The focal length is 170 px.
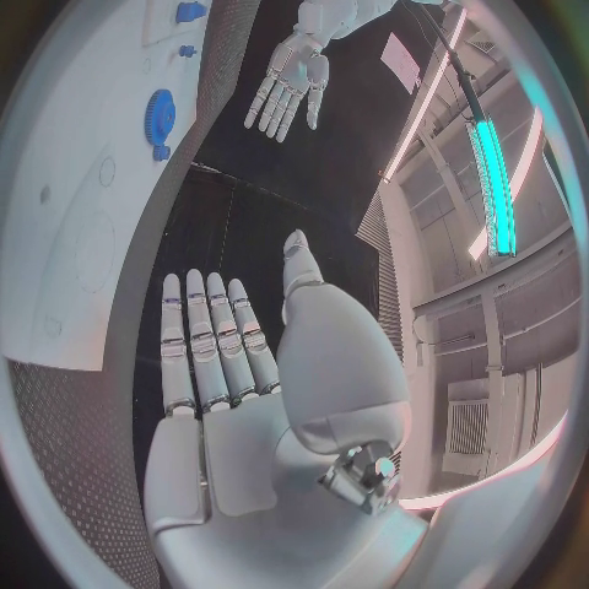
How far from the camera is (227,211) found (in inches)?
31.46

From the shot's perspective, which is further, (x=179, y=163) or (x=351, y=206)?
(x=351, y=206)

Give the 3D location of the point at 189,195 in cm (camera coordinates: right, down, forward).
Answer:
(-51.7, -41.0, 71.7)

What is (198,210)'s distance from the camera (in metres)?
0.73

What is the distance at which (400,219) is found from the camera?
1936 mm

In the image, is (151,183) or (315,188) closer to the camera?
(151,183)

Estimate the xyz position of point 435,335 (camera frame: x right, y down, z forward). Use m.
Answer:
(1.858, 0.424, 1.608)

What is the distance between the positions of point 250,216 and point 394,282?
4.650 feet

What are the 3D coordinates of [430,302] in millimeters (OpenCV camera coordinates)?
(1581, 75, 1467)

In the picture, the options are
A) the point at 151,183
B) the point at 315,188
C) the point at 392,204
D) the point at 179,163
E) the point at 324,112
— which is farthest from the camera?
the point at 392,204

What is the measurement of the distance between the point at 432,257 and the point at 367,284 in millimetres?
1871

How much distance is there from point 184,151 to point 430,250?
3003 millimetres

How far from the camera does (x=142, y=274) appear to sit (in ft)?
0.70

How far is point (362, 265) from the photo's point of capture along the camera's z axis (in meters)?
1.15

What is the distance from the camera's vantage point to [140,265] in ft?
0.65

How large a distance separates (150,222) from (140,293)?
0.10 m

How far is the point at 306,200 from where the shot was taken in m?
1.01

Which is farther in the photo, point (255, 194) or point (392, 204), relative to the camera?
point (392, 204)

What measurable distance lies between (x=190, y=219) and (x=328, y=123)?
2.776ft

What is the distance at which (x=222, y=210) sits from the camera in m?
0.79

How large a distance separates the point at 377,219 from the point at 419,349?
1.24 m

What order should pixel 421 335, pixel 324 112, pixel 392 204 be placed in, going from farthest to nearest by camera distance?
pixel 392 204
pixel 421 335
pixel 324 112

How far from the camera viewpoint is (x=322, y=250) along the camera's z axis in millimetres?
1002
